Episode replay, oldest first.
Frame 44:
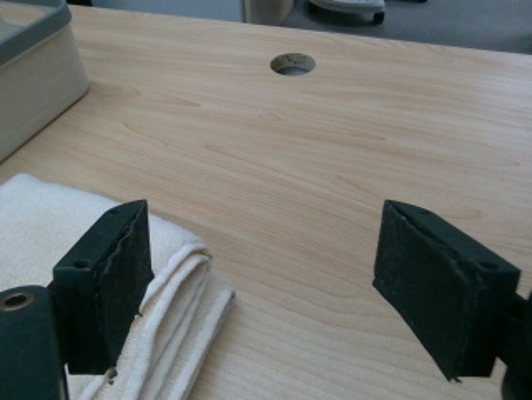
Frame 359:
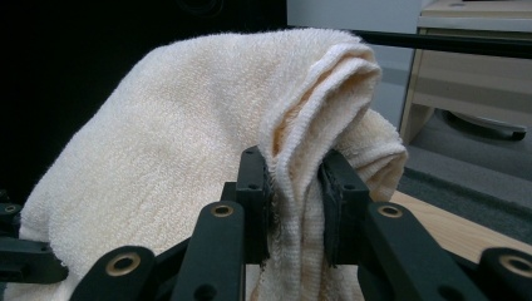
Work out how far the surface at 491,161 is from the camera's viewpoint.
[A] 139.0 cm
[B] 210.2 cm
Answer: [A] 139.0 cm
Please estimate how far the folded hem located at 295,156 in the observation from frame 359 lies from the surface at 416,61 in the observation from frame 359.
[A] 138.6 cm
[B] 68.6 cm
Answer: [A] 138.6 cm
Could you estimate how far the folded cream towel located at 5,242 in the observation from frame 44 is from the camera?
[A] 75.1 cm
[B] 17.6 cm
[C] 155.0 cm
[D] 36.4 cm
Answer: [B] 17.6 cm
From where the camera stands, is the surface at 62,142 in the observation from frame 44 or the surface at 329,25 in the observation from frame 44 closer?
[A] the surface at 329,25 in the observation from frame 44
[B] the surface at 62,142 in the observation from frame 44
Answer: [B] the surface at 62,142 in the observation from frame 44
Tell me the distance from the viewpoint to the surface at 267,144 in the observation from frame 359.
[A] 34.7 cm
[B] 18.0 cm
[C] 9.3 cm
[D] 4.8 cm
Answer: [C] 9.3 cm
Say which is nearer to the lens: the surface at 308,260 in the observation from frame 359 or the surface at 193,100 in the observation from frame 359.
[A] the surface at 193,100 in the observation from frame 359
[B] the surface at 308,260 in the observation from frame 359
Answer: [B] the surface at 308,260 in the observation from frame 359
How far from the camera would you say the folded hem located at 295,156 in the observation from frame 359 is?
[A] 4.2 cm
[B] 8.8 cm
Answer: [B] 8.8 cm
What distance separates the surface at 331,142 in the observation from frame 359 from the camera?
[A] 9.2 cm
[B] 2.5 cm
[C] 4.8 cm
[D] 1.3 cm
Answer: [A] 9.2 cm
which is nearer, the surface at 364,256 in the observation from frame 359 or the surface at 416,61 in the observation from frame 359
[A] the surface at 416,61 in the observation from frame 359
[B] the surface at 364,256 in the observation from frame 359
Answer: [B] the surface at 364,256 in the observation from frame 359
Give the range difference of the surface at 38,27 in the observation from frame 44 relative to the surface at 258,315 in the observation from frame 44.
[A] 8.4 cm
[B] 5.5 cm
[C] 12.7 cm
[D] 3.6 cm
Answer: [A] 8.4 cm
